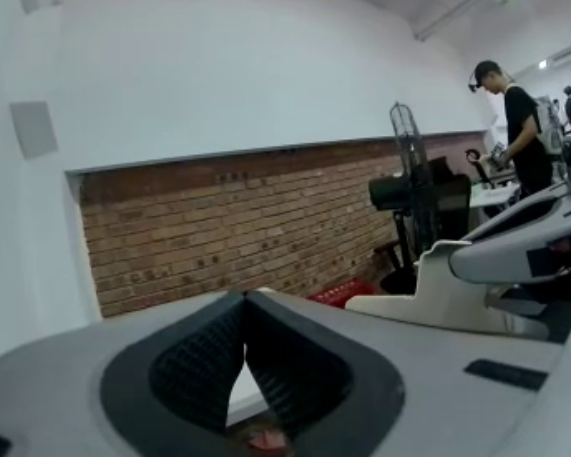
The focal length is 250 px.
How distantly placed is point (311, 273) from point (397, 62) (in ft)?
7.58

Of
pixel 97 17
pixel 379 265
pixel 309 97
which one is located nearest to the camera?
pixel 97 17

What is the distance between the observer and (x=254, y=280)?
137.6 centimetres

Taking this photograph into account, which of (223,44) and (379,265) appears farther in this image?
(379,265)

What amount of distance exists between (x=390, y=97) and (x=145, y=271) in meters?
2.31

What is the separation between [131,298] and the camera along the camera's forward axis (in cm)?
104.3

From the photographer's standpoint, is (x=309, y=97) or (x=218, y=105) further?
(x=309, y=97)

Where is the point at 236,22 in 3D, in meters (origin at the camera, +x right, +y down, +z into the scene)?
(-0.272, -1.289, 1.218)

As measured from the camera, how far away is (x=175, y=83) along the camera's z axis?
101.4 cm

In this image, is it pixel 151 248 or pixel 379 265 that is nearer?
pixel 151 248

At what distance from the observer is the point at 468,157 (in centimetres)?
262.0

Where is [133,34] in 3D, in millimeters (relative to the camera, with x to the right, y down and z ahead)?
(-766, -981, 882)

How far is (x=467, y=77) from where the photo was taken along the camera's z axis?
359.2 centimetres

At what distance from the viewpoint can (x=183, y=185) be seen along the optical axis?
118.8cm

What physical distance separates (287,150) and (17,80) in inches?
56.74

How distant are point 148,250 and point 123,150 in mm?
483

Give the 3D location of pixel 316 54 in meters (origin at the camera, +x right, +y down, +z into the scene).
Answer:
(0.269, -1.252, 1.558)

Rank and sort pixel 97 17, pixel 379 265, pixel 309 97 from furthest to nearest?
pixel 379 265 > pixel 309 97 > pixel 97 17

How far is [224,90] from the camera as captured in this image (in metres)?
1.16

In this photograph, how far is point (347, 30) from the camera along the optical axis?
182.0 cm

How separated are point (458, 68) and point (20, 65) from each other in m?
5.39

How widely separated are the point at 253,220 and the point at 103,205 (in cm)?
77.7

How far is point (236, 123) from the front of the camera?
119.2 centimetres
